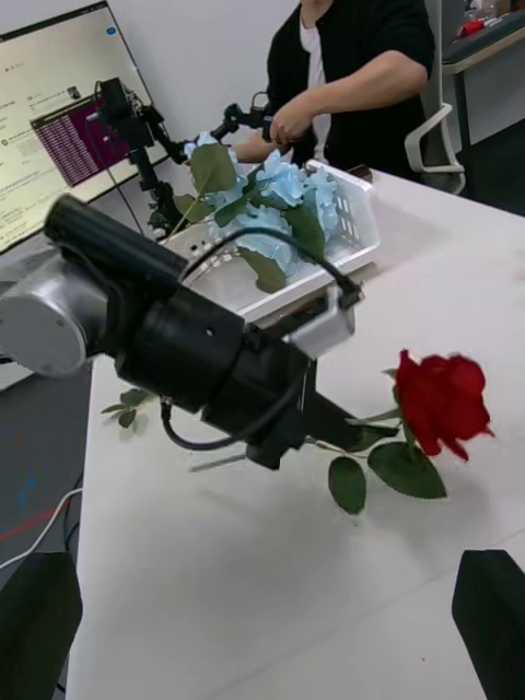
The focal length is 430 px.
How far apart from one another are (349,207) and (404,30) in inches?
21.62

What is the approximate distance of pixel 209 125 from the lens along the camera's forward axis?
2.186 m

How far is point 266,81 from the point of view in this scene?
2.154 m

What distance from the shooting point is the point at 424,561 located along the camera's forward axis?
336 millimetres

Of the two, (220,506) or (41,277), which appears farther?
(220,506)

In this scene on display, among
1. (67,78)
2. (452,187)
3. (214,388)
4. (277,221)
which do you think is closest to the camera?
(214,388)

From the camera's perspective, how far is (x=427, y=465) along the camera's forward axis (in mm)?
361

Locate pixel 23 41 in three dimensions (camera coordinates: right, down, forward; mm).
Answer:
(-894, -1190, 1629)

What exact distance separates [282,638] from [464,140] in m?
1.911

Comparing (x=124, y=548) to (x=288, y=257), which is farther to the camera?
(x=288, y=257)

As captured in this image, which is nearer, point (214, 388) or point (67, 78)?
point (214, 388)

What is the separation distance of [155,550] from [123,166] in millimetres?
1930

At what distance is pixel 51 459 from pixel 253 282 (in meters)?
1.606

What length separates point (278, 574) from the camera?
374 millimetres

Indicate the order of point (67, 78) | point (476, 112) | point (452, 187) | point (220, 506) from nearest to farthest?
1. point (220, 506)
2. point (452, 187)
3. point (67, 78)
4. point (476, 112)

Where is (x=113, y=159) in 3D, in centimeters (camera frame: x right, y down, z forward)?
(-65.1, -87.2, 193.3)

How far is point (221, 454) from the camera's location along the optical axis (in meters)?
0.508

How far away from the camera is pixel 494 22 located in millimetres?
1653

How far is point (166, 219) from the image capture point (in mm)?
1079

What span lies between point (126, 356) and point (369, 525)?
0.253 meters

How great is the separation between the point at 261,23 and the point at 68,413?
2.126 metres

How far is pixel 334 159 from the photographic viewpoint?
129.8 cm

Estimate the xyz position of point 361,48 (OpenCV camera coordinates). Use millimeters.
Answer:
(252, -731, 1026)
